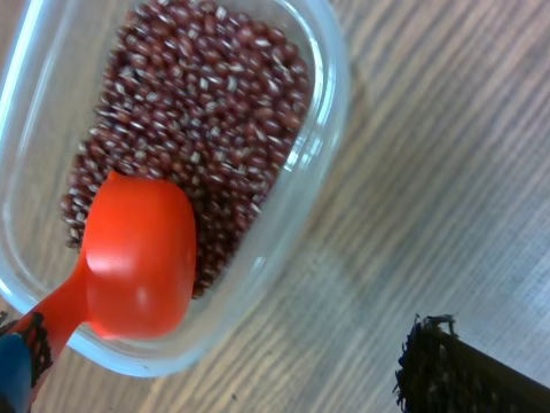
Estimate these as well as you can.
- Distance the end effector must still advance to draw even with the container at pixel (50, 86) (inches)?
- About 3.2 inches.
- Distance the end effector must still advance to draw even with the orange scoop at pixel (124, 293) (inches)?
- About 1.4 inches.
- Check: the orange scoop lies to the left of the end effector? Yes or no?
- Yes.
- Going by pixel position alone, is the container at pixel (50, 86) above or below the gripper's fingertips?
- Above.
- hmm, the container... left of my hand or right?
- Left.
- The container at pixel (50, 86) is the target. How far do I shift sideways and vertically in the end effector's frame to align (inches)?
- Left: 2.8 inches, up: 2.1 inches.
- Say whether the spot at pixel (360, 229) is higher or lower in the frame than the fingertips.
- Higher.
